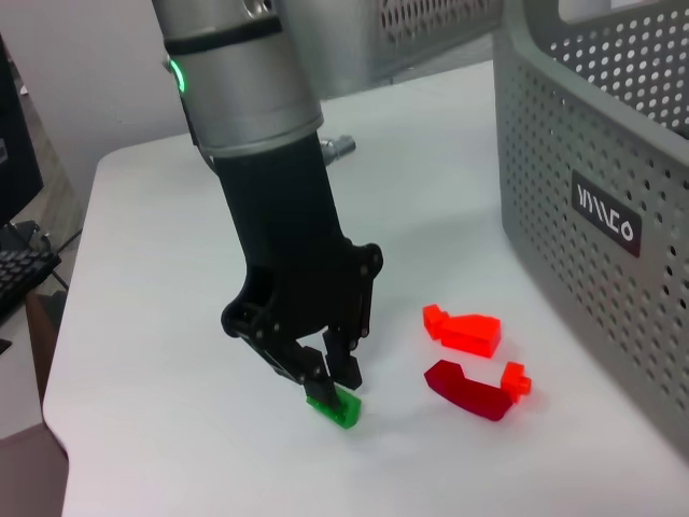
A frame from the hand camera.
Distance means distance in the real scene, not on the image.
the point at (300, 116) ↔ the point at (401, 208) distance - 0.277 m
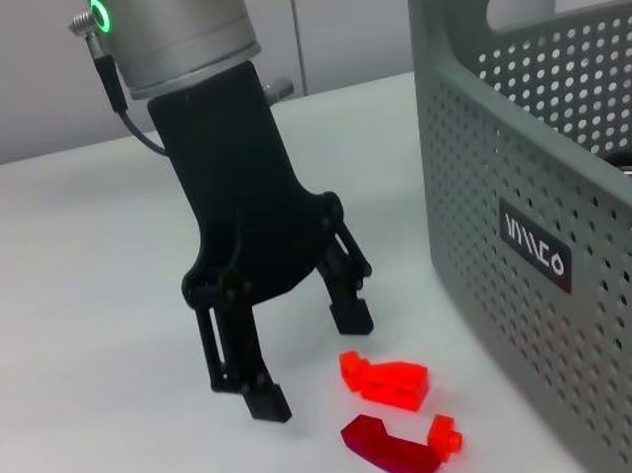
the point at (434, 453) ↔ the point at (217, 53) distance - 0.204 m
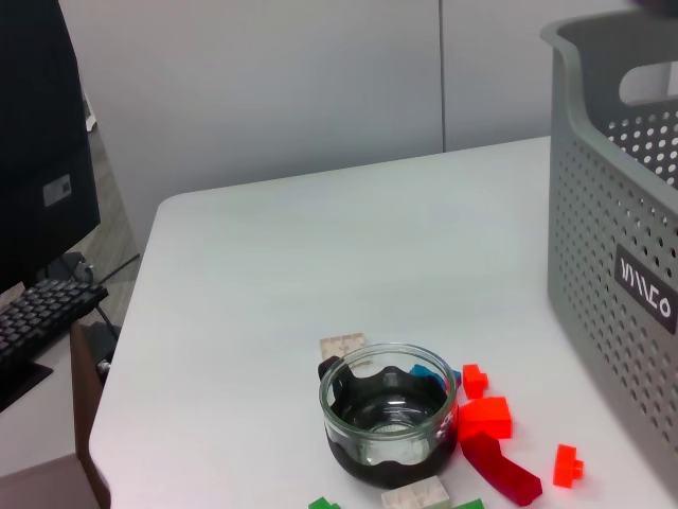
the point at (229, 203) ↔ the point at (382, 220) distance - 0.184 m
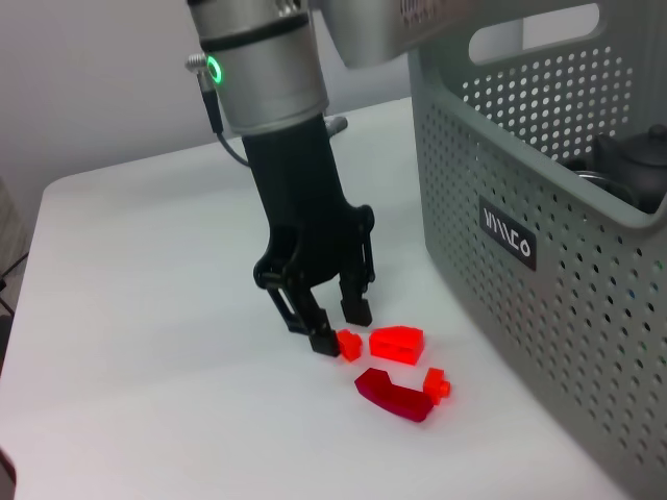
the point at (634, 198) ↔ the point at (240, 85) distance - 0.320 m
